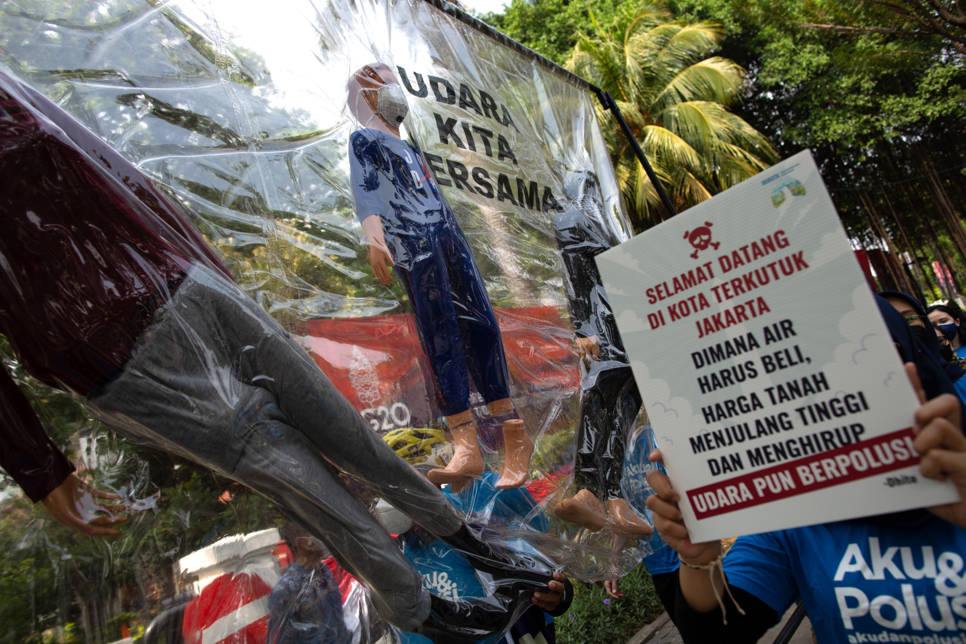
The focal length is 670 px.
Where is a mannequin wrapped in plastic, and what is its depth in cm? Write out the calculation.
Position in the image: (432, 277)
Opposite edges: (359, 69), (504, 488)
Size in pixels = √((504 - 359)² + (488 - 69)²) = 443 px
Physical size ≈ 136.6 cm
Depth = focal length × physical size / size in pixels = 670 × 136.6 / 443 = 206.6 cm
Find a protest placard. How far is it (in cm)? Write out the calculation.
Position in the image: (768, 362)
Opposite edges: (701, 203), (832, 519)
Size in pixels = √((832 - 701)² + (519 - 203)²) = 342 px
Physical size ≈ 64.0 cm
Depth = focal length × physical size / size in pixels = 670 × 64.0 / 342 = 125.4 cm
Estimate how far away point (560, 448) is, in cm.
236.4
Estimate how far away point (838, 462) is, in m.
1.19
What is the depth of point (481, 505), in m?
2.15
